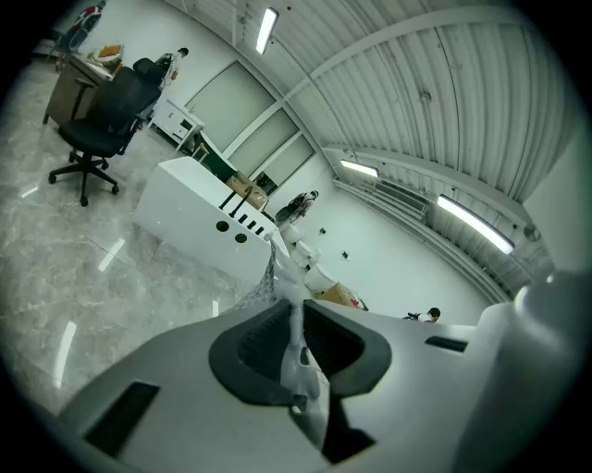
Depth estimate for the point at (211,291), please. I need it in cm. Approximately 107 cm
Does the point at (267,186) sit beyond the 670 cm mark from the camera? Nope
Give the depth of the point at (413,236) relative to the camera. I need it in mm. Approximately 2514 mm
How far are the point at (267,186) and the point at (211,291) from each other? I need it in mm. Approximately 3645 mm
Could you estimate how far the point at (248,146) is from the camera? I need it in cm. Approximately 333 cm
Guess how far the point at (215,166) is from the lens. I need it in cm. Approximately 265 cm
